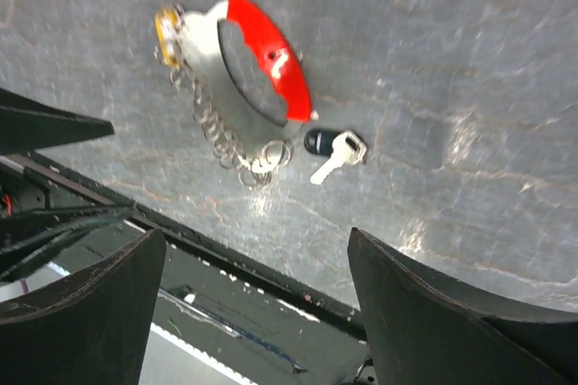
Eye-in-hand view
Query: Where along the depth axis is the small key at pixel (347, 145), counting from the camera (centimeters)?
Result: 28.4 centimetres
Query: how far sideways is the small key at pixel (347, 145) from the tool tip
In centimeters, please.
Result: right: 7.1 centimetres
